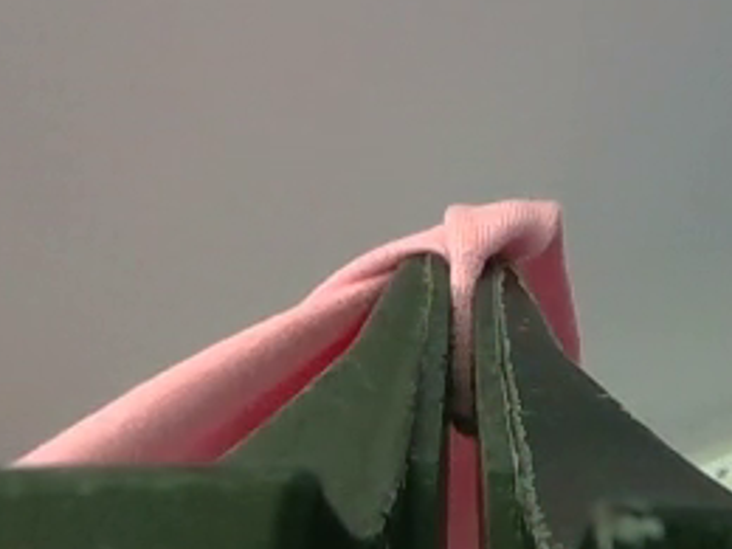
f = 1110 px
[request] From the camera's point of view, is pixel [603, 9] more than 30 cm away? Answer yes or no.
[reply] yes
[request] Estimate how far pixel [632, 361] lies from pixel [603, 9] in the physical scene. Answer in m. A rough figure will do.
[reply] 0.31 m
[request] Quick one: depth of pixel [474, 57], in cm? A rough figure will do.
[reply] 76 cm
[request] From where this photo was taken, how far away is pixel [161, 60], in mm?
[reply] 763 mm
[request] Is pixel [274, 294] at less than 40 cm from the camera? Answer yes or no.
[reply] no
